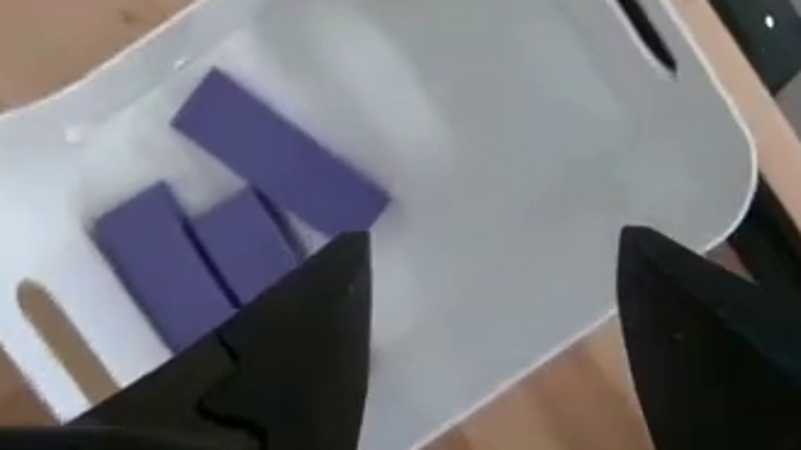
For the purple bar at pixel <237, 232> to be centred across the width of the image, it must move to the right.
The horizontal direction the white bin at pixel <422, 27> must move in the image to reach the purple bar is left.
The gripper is, relative to the purple block at pixel <312, 186> in this image, on the right.
Vertical direction of the purple block at pixel <312, 186> from the white bin at pixel <422, 27> in the frame: down
